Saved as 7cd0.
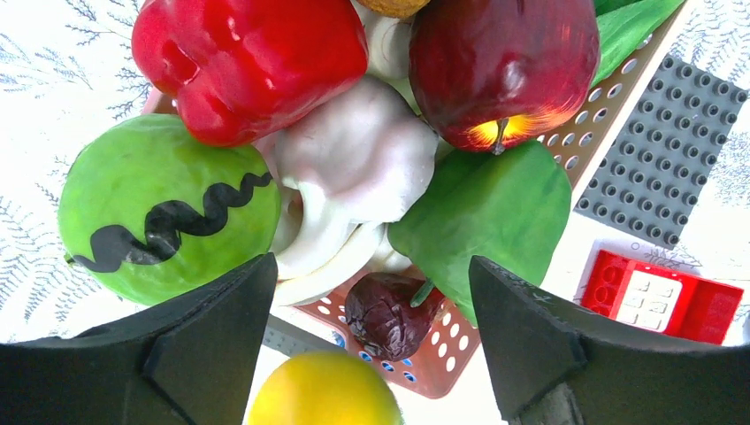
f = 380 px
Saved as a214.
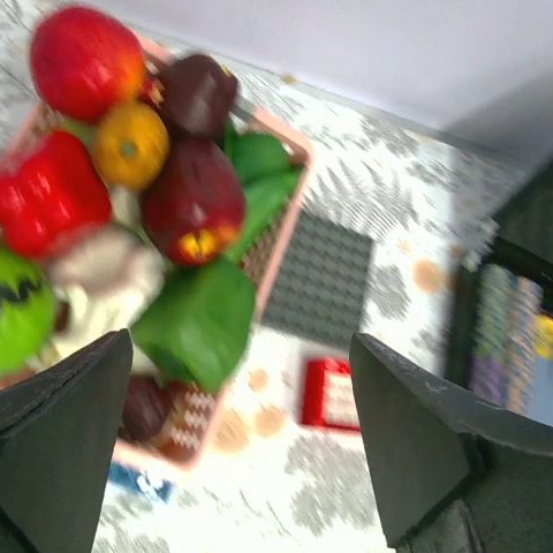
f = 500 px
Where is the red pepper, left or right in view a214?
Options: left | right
left
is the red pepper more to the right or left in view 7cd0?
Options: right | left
left
